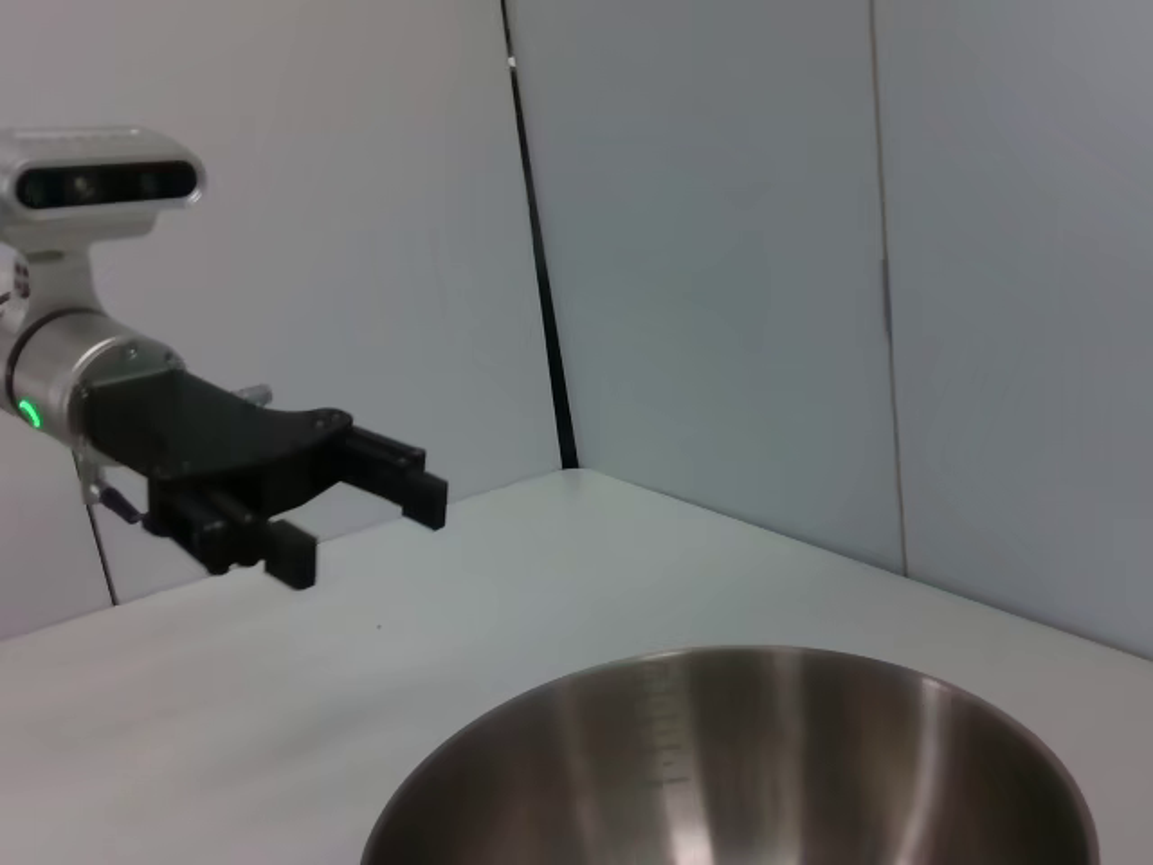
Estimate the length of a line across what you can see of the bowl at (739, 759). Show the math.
Real size ≈ 20.8 cm
Opposite edges: (431, 755), (1054, 755)
Size in pixels = 1054 − 431 = 623 px
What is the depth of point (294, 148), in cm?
85.3
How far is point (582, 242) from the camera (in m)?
0.932
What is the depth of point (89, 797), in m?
0.575
